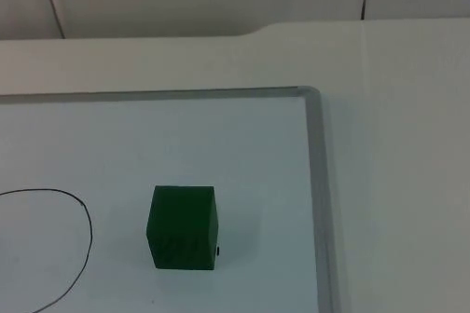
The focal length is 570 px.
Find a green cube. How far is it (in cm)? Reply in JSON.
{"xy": [183, 226], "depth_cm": 43.1}
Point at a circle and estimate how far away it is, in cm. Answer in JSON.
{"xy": [15, 250], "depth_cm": 49.5}
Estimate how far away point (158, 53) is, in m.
0.683
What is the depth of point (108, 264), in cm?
47.8
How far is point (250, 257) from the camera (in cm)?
47.2
